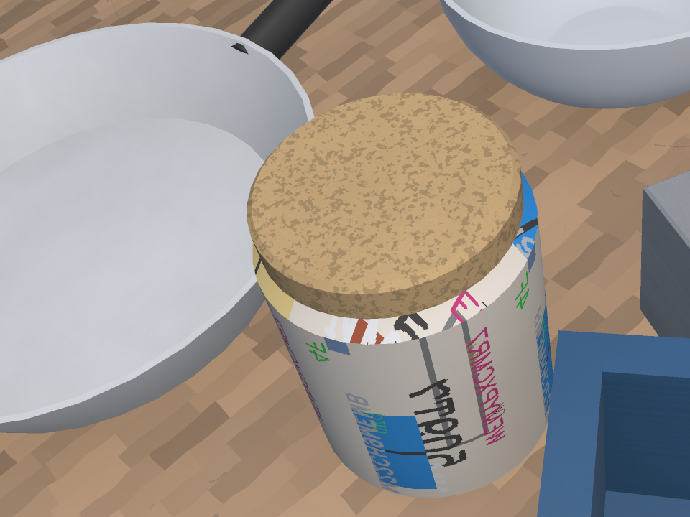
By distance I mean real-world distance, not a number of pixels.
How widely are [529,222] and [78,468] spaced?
8.25 inches

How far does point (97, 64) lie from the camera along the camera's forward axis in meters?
0.51

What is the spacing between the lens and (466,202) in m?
0.27

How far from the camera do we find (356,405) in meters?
0.30

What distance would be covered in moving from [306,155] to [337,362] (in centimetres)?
6.4

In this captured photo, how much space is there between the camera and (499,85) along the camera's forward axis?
0.48 m

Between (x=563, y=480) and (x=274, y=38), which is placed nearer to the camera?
(x=563, y=480)

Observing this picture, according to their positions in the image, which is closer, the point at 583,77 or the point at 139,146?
the point at 583,77

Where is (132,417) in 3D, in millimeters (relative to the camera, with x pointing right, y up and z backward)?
(-86, -65, -393)

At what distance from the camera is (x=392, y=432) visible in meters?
0.30

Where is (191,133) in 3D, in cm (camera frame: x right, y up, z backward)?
(-7.9, 6.4, -49.8)

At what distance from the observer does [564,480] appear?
0.26m

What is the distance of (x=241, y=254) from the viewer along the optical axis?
17.09 inches

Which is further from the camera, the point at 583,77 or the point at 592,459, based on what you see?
the point at 583,77

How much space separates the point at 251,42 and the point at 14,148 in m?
0.14

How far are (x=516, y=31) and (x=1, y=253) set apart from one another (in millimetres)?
276

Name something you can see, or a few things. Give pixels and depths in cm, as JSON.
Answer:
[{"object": "jar", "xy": [409, 289], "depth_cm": 25.6}]

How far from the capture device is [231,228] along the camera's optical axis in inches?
17.57
